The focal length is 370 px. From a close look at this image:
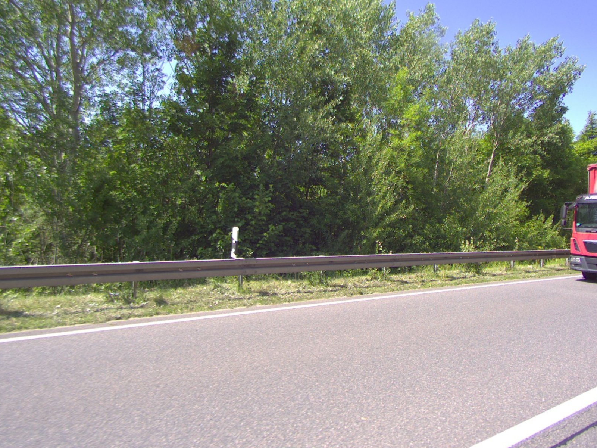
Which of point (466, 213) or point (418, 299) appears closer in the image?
point (418, 299)

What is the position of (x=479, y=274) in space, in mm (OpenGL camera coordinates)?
(5240, -1408, -10697)

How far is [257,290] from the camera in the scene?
24.0 ft

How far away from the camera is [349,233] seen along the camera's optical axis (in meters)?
13.4

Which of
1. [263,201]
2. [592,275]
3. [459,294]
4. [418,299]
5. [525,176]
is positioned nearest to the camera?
[418,299]

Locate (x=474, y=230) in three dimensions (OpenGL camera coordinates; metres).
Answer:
(7.80, -0.30, -16.40)

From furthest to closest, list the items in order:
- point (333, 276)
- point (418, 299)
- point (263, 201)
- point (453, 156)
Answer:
point (453, 156) > point (263, 201) > point (333, 276) > point (418, 299)

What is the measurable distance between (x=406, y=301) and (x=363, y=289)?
3.75 ft

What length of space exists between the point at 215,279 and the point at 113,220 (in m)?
4.00

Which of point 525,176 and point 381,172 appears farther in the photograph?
point 525,176

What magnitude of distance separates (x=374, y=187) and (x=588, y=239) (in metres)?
6.82

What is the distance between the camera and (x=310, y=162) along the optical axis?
13.7 m

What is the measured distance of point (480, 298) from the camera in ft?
24.8

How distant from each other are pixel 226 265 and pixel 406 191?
36.1ft

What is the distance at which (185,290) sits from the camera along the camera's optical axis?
22.7 feet

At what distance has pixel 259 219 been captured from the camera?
10361 mm

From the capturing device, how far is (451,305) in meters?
6.81

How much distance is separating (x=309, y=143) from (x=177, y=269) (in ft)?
21.5

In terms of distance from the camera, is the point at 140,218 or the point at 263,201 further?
the point at 263,201

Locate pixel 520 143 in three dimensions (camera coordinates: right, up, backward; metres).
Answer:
(12.36, 4.32, -20.68)

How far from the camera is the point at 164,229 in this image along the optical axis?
10.4 metres

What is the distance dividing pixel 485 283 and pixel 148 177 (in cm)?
905

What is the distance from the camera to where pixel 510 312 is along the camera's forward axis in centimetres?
643
